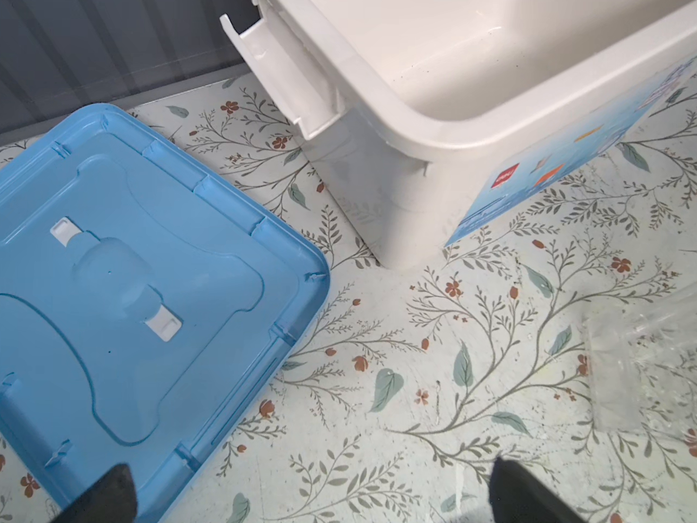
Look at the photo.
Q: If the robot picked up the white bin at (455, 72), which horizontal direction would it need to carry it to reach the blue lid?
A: left
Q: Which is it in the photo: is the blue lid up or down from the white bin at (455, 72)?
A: down
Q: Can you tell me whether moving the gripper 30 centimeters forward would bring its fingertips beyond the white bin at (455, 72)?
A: nope
